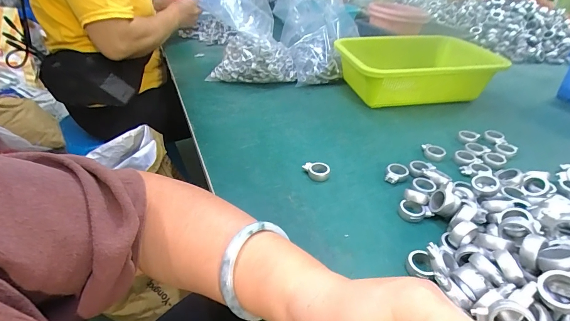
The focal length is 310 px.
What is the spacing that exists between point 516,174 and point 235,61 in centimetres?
47.5

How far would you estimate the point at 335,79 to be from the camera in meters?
0.628

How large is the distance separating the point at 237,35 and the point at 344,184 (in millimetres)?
398

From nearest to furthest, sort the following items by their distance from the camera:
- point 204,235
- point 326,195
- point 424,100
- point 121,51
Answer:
point 204,235 → point 326,195 → point 424,100 → point 121,51

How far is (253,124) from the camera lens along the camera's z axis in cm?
47.8

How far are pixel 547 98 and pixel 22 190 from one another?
0.778m

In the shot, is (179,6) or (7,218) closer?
(7,218)

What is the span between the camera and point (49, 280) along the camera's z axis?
197 mm

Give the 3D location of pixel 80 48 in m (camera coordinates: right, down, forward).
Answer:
(-0.482, -0.264, 0.722)

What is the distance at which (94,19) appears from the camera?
636mm

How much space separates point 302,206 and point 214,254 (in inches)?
5.29

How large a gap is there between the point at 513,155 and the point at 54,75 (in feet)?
3.143

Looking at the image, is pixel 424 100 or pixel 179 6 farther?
pixel 179 6

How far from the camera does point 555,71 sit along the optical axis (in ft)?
2.302

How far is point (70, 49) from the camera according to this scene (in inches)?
27.98

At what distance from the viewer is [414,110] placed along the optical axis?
0.528 meters

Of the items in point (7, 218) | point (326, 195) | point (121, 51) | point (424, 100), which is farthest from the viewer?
point (121, 51)

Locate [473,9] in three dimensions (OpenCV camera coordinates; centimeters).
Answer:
(52.1, -42.0, 84.8)

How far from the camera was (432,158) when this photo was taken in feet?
1.335

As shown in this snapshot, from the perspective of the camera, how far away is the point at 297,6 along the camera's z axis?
65.5 centimetres

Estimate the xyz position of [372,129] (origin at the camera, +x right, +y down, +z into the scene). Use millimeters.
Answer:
(136, -47, 473)

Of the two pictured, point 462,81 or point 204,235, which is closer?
point 204,235

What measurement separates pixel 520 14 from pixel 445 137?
1.988 feet
